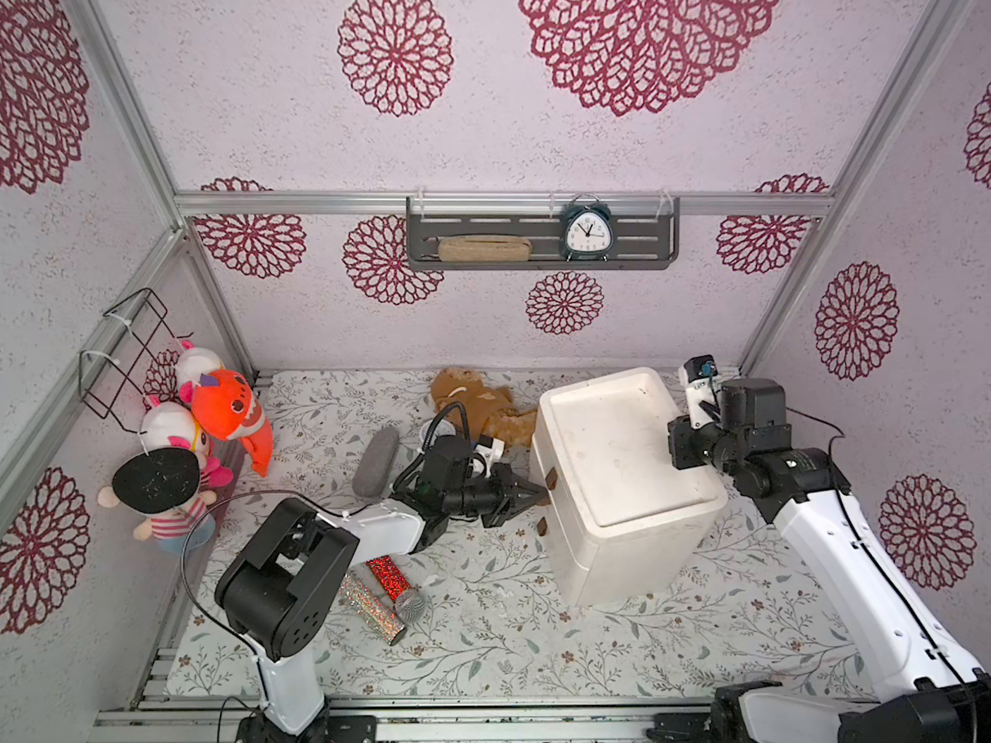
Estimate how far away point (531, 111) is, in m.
0.846
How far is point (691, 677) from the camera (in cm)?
81.8
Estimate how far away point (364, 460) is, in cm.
106.0
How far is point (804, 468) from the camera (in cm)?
53.2
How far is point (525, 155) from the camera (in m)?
0.902
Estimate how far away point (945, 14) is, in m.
0.731
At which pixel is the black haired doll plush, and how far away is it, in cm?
(164, 483), 78.3 cm
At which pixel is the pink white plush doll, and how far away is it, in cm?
(177, 425), 87.0 cm
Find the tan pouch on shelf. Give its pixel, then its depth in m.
(450, 248), 0.904 m
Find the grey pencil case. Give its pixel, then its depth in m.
(377, 460), 1.054 m
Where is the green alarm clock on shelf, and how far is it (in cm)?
(587, 229), 91.8 cm
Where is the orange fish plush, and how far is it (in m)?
(225, 402), 0.905 m
